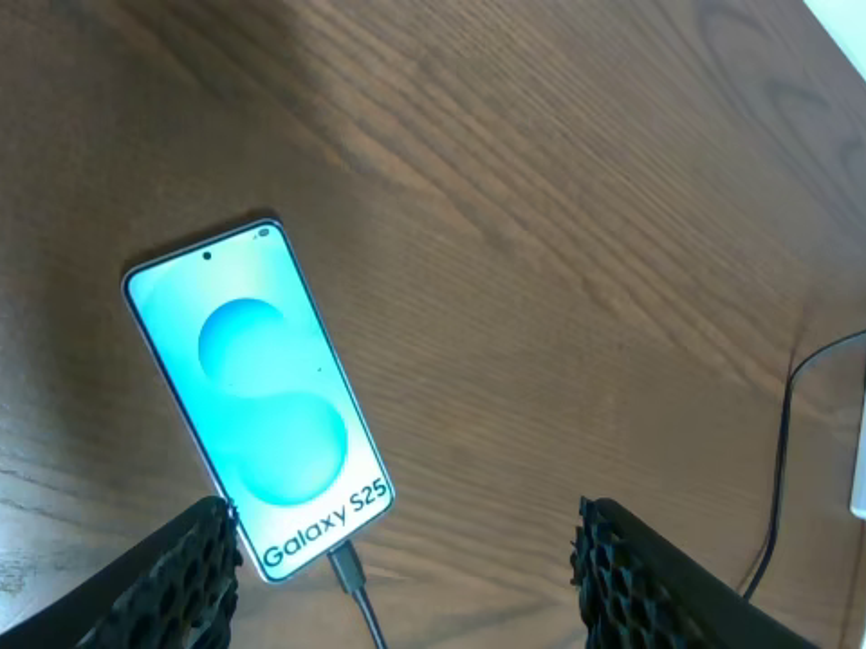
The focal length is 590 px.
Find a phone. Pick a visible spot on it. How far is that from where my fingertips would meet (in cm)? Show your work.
Where the fingertips would meet: at (397, 533), depth ≈ 9.5 cm
Phone: at (221, 300), depth ≈ 23.7 cm
Forward = object depth - fingertip depth = 23.7 - 9.5 = 14.2 cm
Right of the fingertips ≈ -7.3 cm
Down from the fingertips ≈ -4.4 cm
Total distance = √(forward² + right² + down²) = √(14.2² + (-7.3)² + (-4.4)²) = 16.6 cm
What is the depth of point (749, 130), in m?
0.467
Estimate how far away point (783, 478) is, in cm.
49.0
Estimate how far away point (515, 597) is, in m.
0.332
